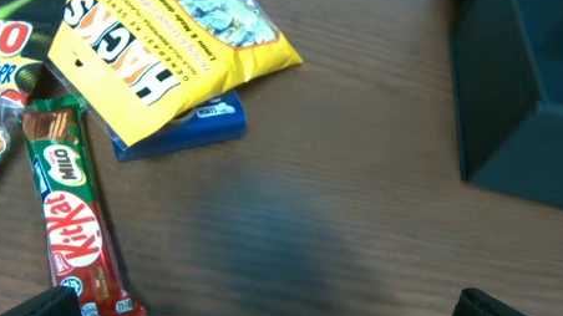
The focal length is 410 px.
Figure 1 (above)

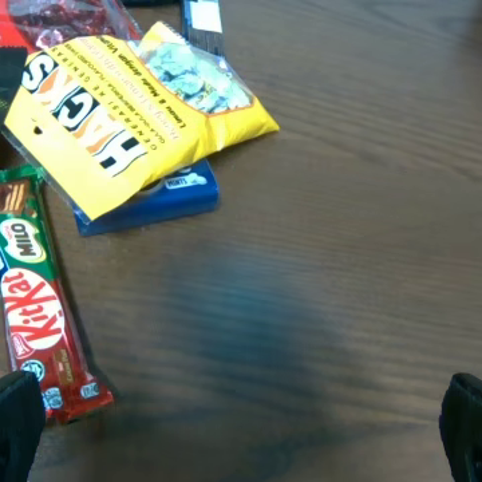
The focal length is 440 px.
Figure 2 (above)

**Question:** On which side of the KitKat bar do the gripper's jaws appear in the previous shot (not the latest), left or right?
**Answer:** right

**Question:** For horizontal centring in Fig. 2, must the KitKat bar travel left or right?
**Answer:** right

